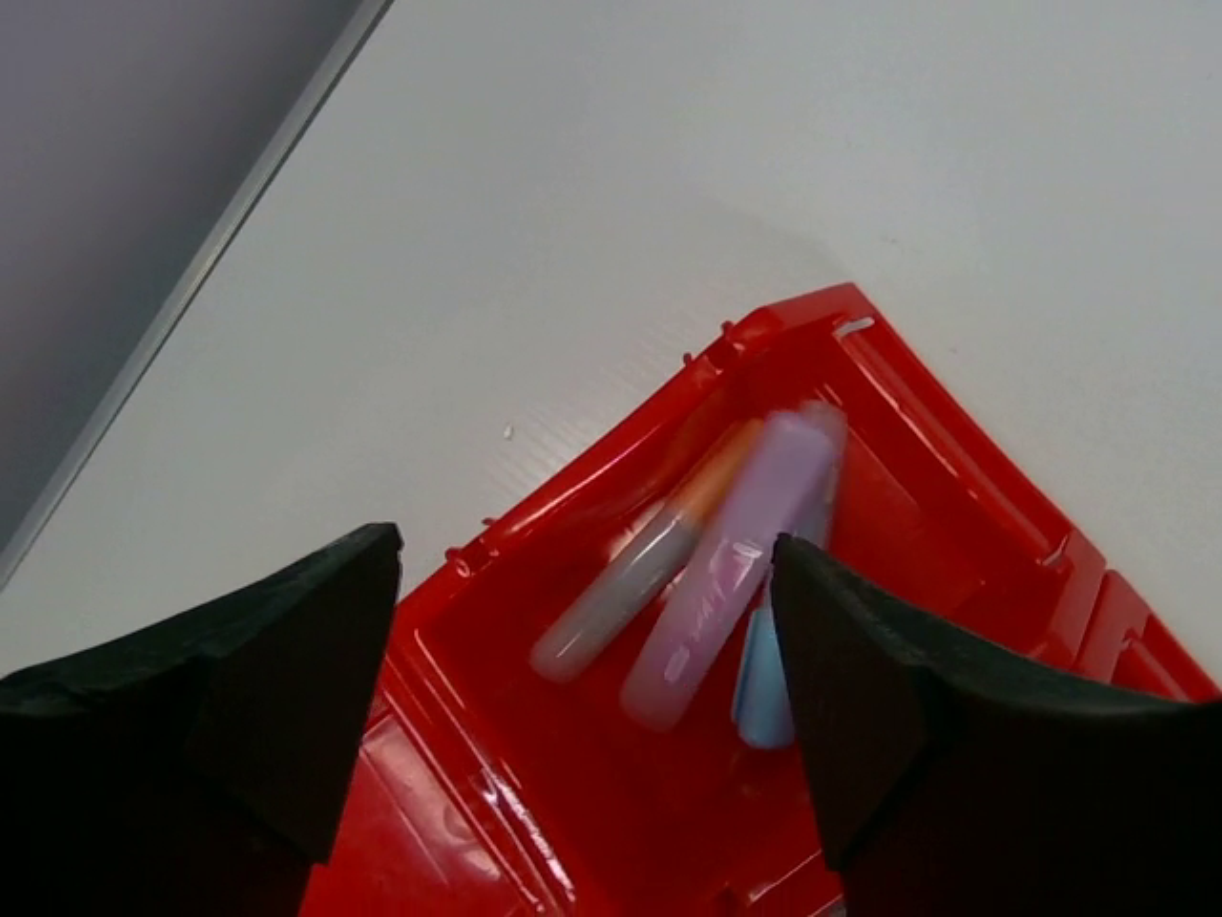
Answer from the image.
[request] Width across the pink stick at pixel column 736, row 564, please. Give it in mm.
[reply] 22 millimetres or so.
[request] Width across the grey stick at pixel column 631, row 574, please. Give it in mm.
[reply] 19 millimetres or so.
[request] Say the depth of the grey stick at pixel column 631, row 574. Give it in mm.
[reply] Depth: 262 millimetres.
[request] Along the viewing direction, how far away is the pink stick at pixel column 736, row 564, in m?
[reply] Around 0.242 metres.
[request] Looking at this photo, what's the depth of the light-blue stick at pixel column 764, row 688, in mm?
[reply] 245 millimetres or so.
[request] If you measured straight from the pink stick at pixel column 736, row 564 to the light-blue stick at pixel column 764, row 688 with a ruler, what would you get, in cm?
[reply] It comes to 4.2 centimetres.
